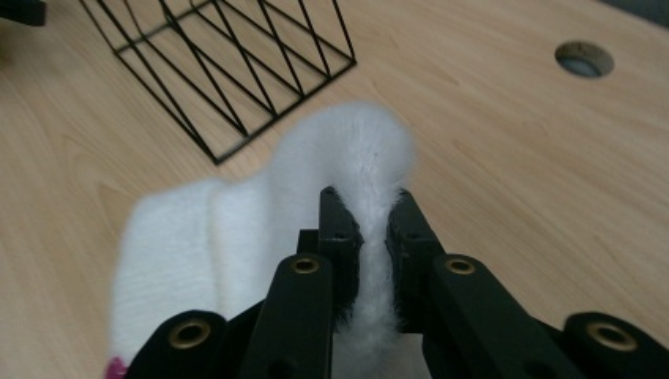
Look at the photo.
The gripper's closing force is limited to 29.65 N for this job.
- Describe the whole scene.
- A black two-jaw gripper is closed around part of a soft, fluffy white item that looks like a knitted hat with a pom-pom. It is over a light wood-grain tabletop, with a black wire frame or basket behind it and a round hole in the surface off to the right.
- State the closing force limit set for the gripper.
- The gripper's closing force limit is 29.65 N.
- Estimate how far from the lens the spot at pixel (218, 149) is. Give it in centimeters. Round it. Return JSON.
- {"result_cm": 28}
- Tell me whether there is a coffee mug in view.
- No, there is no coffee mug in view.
